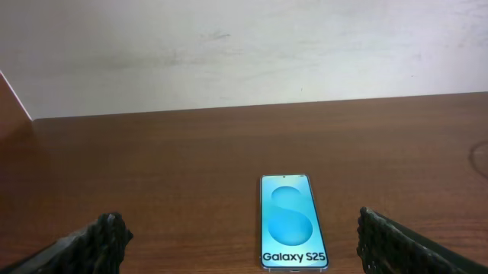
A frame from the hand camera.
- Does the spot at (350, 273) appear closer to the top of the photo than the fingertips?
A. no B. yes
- A. no
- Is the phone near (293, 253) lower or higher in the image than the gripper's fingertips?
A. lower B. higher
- A. lower
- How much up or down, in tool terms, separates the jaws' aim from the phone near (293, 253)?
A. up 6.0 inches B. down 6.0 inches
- B. down 6.0 inches
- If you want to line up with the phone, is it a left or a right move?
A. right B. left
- A. right
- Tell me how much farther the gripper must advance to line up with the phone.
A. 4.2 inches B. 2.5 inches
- A. 4.2 inches
